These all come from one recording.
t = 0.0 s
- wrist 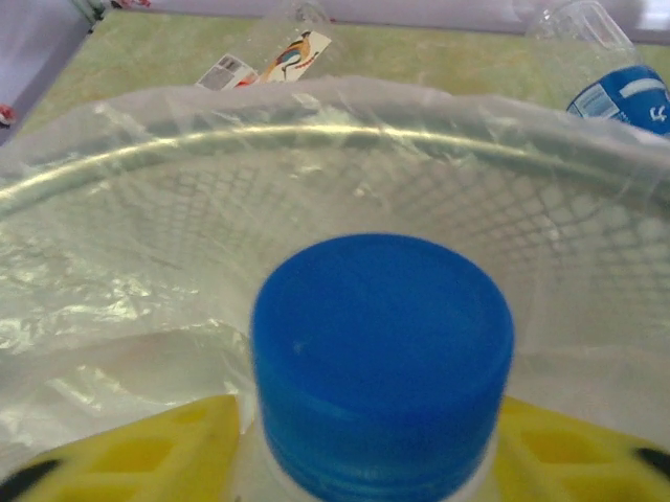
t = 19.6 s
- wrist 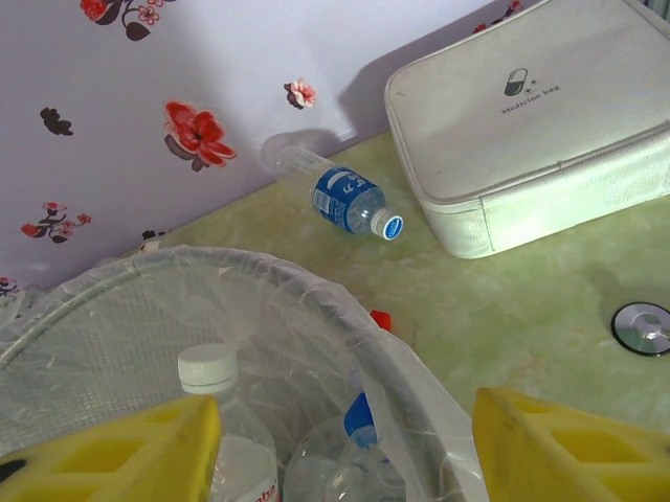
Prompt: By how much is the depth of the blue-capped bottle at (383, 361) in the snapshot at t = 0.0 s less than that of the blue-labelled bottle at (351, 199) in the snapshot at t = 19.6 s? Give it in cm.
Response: 39.9 centimetres.

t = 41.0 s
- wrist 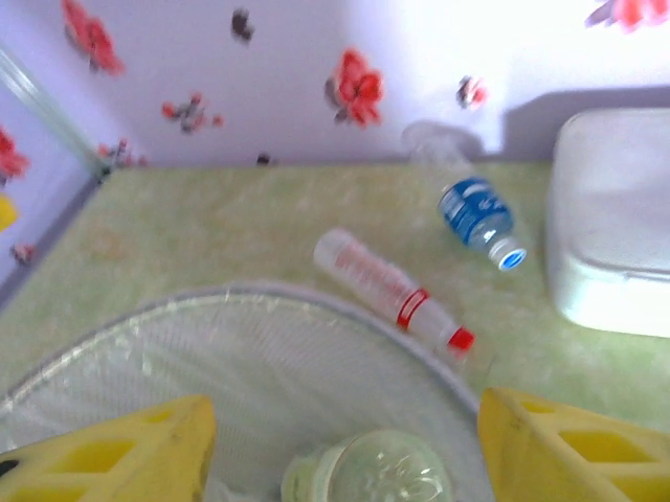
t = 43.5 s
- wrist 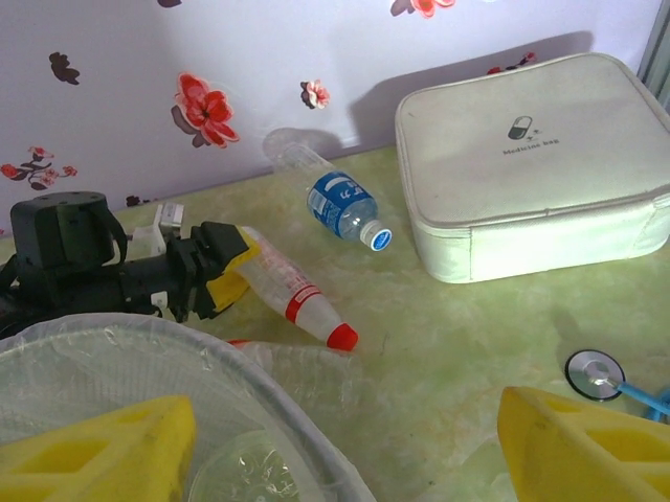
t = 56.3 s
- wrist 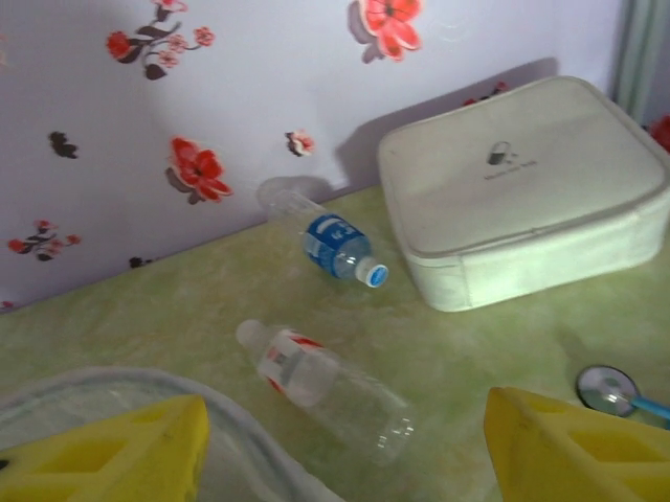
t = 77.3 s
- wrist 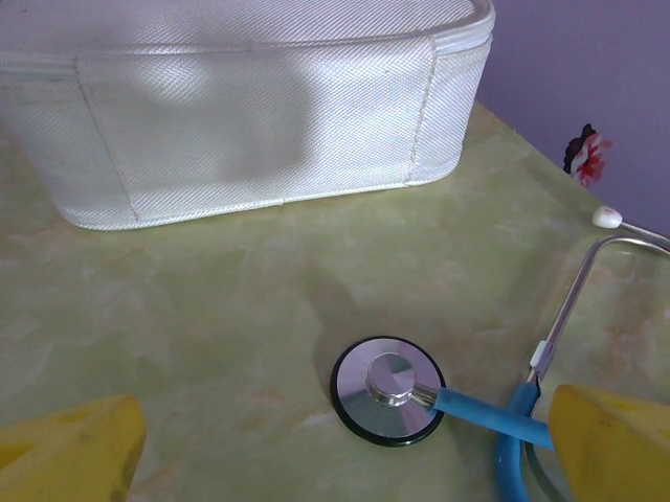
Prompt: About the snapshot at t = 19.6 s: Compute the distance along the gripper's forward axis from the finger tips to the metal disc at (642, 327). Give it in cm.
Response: 20.1 centimetres.

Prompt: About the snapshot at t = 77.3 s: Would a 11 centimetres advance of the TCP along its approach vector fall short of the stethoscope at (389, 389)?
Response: No.

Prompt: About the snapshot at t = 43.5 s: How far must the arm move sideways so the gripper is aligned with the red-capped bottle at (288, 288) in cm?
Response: Left by 5.5 centimetres.

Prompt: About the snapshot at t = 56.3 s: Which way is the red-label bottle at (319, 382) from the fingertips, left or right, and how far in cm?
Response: Left by 2.0 centimetres.

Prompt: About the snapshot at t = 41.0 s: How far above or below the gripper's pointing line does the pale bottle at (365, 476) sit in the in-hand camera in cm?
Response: Down by 10.8 centimetres.

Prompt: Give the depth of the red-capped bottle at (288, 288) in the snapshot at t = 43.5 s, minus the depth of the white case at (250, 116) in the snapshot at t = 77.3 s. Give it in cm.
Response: 25.9 centimetres.

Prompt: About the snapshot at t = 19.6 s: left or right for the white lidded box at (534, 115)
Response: Right.

